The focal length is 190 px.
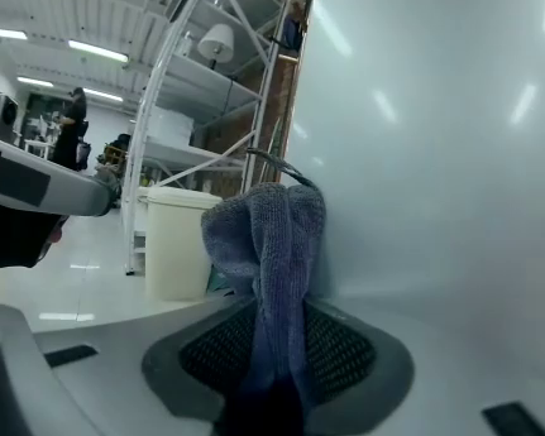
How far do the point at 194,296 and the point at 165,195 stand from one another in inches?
15.97

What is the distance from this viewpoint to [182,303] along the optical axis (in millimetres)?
662

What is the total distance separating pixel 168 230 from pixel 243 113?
99.9cm

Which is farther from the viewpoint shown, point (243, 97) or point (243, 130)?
point (243, 130)

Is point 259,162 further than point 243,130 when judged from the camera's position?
No

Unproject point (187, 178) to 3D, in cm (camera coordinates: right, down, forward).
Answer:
(-85.8, -38.5, 183.1)

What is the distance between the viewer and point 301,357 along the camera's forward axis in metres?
0.095

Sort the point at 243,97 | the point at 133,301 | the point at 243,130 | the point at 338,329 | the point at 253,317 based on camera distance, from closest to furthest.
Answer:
the point at 338,329
the point at 253,317
the point at 133,301
the point at 243,97
the point at 243,130

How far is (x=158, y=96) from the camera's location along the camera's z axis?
108.9 centimetres

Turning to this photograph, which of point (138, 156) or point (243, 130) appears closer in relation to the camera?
point (138, 156)

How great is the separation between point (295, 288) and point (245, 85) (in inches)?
65.69

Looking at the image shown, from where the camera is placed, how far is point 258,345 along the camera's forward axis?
98mm

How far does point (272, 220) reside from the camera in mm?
98

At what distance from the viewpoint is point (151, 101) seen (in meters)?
0.669

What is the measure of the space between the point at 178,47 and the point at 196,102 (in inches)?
17.66

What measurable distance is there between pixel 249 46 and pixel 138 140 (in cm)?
97.5

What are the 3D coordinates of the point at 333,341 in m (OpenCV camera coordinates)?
(0.027, 0.057, 0.078)

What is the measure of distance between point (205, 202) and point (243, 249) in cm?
58.3

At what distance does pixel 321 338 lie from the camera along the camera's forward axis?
0.278ft

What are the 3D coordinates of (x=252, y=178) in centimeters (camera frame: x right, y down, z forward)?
(-11.8, -22.4, 108.5)

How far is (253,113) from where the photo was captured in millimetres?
1180

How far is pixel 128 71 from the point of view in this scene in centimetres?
295.6

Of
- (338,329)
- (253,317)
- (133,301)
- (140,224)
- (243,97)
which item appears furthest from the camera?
(243,97)
